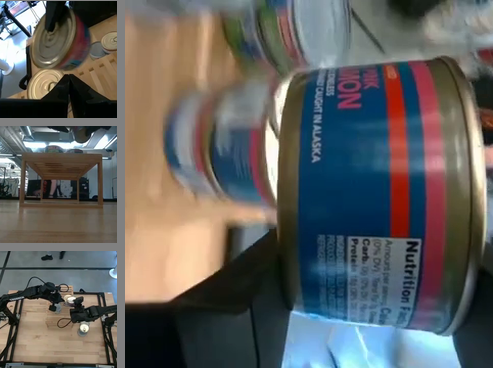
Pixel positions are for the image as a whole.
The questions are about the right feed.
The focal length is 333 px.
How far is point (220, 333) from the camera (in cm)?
5.0
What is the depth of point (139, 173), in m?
0.19
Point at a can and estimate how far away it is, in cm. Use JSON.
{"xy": [377, 194], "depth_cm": 7.4}
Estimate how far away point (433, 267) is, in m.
0.07
